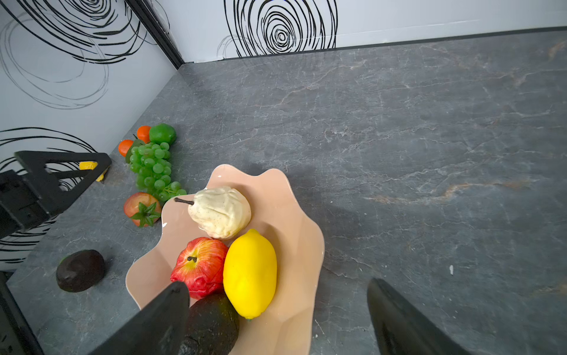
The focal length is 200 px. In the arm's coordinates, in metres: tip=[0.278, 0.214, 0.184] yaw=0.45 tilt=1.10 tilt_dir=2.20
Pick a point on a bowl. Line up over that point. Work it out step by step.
Bowl: pixel (276, 333)
Going straight down, the gripper lands at: (323, 307)
Offset right in the image ≈ -0.047 m
Offset up in the image ≈ -0.022 m
Image right, in the arm's axes = (cos(yaw), sin(yaw)) = (cos(0.45), sin(0.45)) = (0.900, 0.435)
Image up, in the arm's axes = (-sin(yaw), cos(yaw)) = (-0.435, 0.900)
Move = offset right × image right + offset up × image up = -0.047 × (0.900, 0.435) + (-0.022) × (-0.435, 0.900) = (-0.033, -0.040) m
New position = tip + move = (0.278, 0.214) + (-0.033, -0.040) = (0.245, 0.174) m
Distance to move = √((-0.033)² + (-0.040)²) = 0.052 m
Lined up already (within 0.02 m)? 0.052 ≥ 0.02, so no
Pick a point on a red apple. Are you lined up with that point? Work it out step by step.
Red apple: pixel (199, 265)
Going straight down, the gripper lands at: (323, 307)
Offset right in the image ≈ -0.125 m
Offset up in the image ≈ 0.038 m
Image right, in the arm's axes = (cos(yaw), sin(yaw)) = (cos(0.45), sin(0.45)) = (0.900, 0.435)
Image up, in the arm's axes = (-sin(yaw), cos(yaw)) = (-0.435, 0.900)
Move = offset right × image right + offset up × image up = -0.125 × (0.900, 0.435) + 0.038 × (-0.435, 0.900) = (-0.129, -0.020) m
New position = tip + move = (0.278, 0.214) + (-0.129, -0.020) = (0.149, 0.194) m
Distance to move = √((-0.129)² + (-0.020)²) = 0.131 m
Lined up (within 0.02 m)? 0.131 ≥ 0.02, so no
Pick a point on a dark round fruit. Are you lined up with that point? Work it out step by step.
Dark round fruit: pixel (79, 272)
Going straight down, the gripper lands at: (323, 307)
Offset right in the image ≈ -0.380 m
Offset up in the image ≈ 0.050 m
Image right, in the arm's axes = (cos(yaw), sin(yaw)) = (cos(0.45), sin(0.45)) = (0.900, 0.435)
Image up, in the arm's axes = (-sin(yaw), cos(yaw)) = (-0.435, 0.900)
Move = offset right × image right + offset up × image up = -0.380 × (0.900, 0.435) + 0.050 × (-0.435, 0.900) = (-0.364, -0.120) m
New position = tip + move = (0.278, 0.214) + (-0.364, -0.120) = (-0.086, 0.094) m
Distance to move = √((-0.364)² + (-0.120)²) = 0.383 m
Lined up (within 0.02 m)? 0.383 ≥ 0.02, so no
